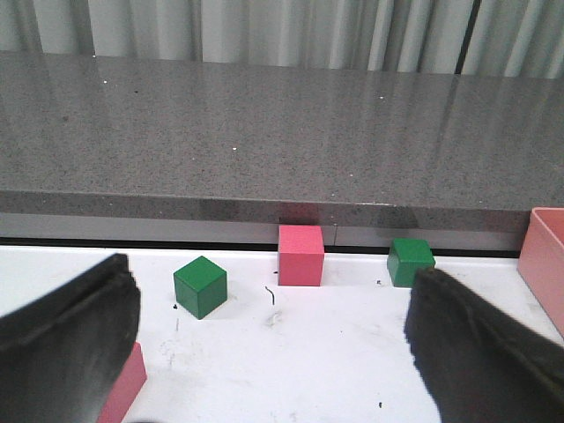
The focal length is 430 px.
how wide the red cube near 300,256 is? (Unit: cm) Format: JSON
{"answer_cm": 5.9}

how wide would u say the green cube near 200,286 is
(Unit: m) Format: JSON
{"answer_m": 0.074}

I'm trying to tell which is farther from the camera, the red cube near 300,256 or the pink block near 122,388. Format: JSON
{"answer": "red cube"}

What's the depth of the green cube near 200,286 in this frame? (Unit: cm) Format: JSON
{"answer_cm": 52.2}

